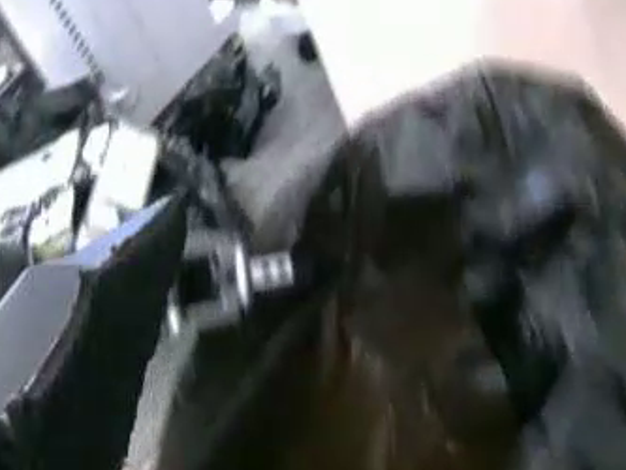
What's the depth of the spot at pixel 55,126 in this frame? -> approx. 4.2ft
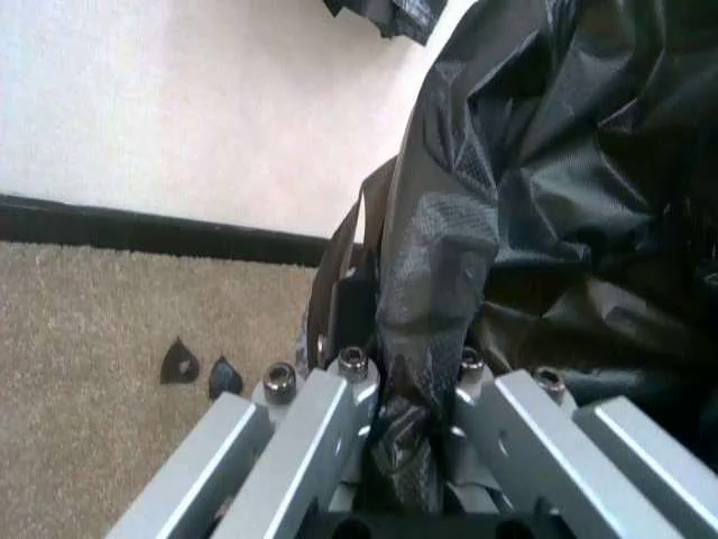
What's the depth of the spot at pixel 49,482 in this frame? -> approx. 1.1ft
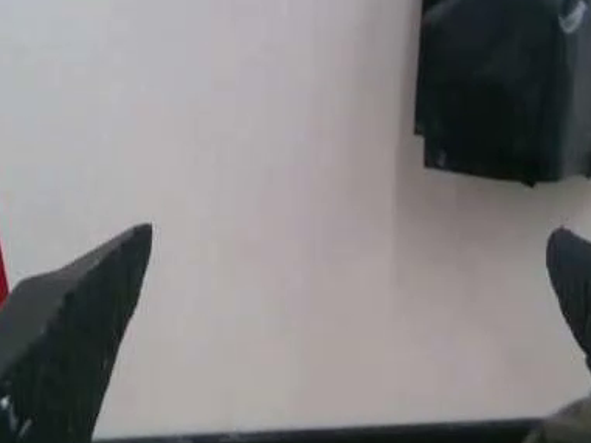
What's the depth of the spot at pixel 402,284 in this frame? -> approx. 2.0ft
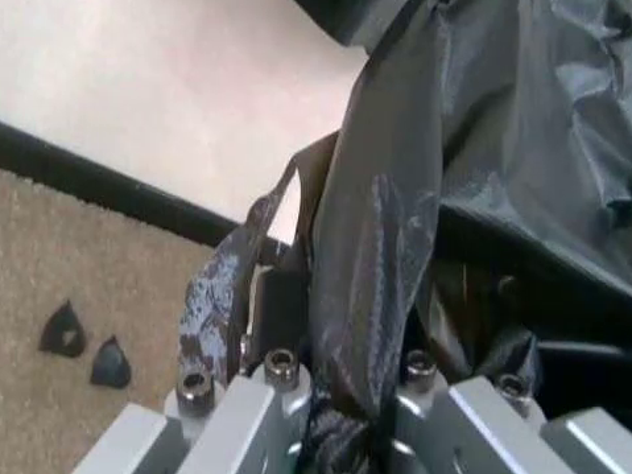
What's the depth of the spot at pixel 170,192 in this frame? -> approx. 1.8ft
